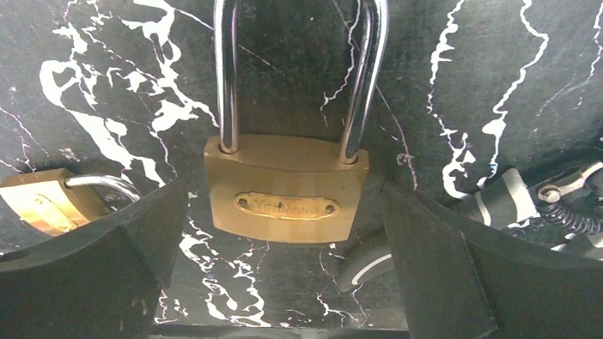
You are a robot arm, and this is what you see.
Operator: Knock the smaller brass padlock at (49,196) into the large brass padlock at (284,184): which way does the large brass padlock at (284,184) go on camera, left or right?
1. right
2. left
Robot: 1
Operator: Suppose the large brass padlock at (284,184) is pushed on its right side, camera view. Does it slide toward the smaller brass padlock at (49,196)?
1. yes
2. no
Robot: 1
